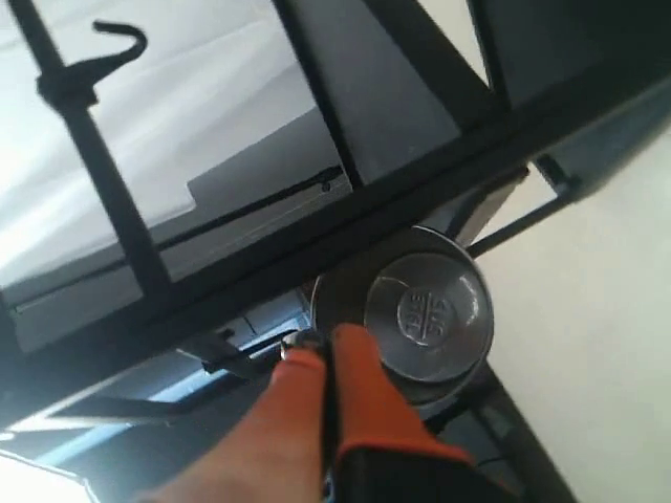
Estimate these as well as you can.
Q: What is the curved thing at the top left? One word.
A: Hook
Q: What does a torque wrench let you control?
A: It lets you control how much turning force is applied to a fastener.
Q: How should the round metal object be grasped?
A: Grip it gently by its sides, keeping clear of the dark frame beside it.
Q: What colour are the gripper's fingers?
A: Orange and black
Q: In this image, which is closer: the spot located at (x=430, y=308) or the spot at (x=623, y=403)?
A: The spot located at (x=430, y=308).
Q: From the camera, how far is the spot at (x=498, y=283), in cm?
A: 72.0 cm.
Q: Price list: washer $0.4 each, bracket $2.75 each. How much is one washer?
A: $0.4
